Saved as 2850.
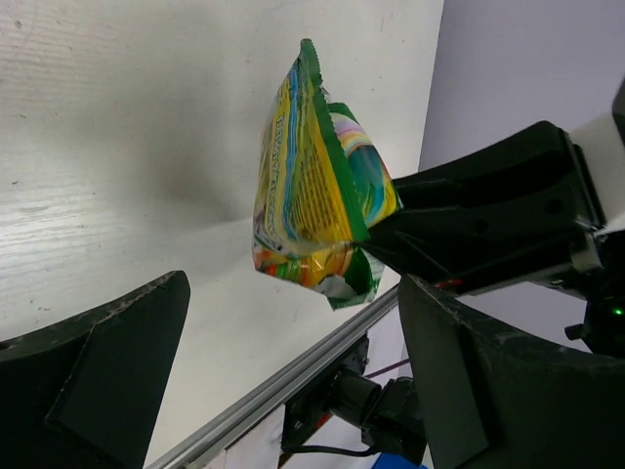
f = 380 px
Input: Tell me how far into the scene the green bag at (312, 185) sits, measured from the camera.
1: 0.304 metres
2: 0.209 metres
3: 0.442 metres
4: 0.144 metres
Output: 4
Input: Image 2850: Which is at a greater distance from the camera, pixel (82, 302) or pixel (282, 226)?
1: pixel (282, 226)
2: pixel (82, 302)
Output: 2
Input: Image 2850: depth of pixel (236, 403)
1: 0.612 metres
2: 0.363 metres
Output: 2
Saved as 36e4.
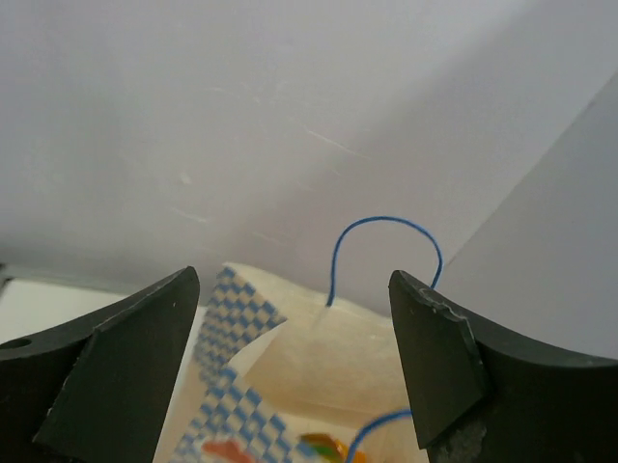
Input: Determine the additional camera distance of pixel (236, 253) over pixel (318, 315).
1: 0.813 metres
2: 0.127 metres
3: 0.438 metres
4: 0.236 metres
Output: 4
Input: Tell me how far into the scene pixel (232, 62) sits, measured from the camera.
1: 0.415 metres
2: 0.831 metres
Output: 1
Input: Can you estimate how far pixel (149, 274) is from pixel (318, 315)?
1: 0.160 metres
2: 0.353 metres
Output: 2
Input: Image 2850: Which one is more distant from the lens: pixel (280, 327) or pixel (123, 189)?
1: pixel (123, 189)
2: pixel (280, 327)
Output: 2
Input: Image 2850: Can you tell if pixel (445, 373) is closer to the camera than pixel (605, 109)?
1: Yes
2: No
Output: 1
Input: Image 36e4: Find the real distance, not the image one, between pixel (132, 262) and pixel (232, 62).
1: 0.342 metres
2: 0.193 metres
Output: 1
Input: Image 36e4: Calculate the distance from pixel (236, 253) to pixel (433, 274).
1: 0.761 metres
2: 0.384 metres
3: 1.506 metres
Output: 2
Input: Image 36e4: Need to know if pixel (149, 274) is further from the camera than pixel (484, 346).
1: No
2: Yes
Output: 2
